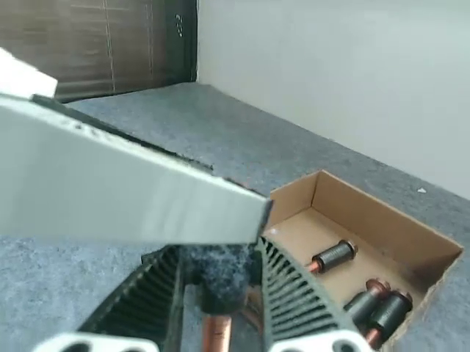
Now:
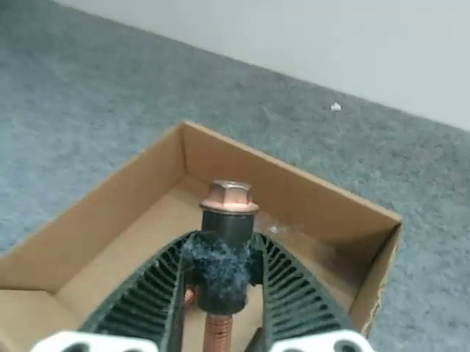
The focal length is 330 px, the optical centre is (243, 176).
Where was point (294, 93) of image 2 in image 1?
[389, 175]
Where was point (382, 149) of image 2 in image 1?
[456, 224]
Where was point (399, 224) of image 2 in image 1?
[460, 251]
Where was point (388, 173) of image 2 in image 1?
[459, 239]
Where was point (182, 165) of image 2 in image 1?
[309, 199]
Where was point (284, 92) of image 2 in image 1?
[381, 173]
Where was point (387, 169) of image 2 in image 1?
[458, 237]
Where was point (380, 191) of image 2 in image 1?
hidden
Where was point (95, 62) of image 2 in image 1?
[247, 132]
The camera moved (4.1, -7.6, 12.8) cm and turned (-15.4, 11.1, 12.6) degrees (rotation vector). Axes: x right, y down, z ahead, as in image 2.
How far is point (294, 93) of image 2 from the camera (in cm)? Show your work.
Match in image 1: (389, 175)
Lens distortion: small
With the camera's turn undone = (389, 175) rotated by (15.4, -11.1, -12.6) degrees = (310, 62)
Parallax in y = 62 - 93 = -31 px
Pixels from centre = 62 - 176 = -114 px
Depth = (focal length * move down - pixels from centre * move ahead) / parallax = (330 * (-7.6) - (-114) * 12.8) / (-31) = (-2508 - (-1459.2)) / (-31) = -1048.8 / (-31) = 33.8 cm
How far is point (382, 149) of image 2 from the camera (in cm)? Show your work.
Match in image 1: (456, 224)
Lens distortion: small
With the camera's turn undone = (456, 224) rotated by (15.4, -11.1, -12.6) degrees = (372, 98)
Parallax in y = 98 - 149 = -51 px
Pixels from centre = 98 - 176 = -78 px
Depth = (focal length * move down - pixels from centre * move ahead) / parallax = (330 * (-7.6) - (-78) * 12.8) / (-51) = (-2508 - (-998.4)) / (-51) = -1509.6 / (-51) = 29.6 cm
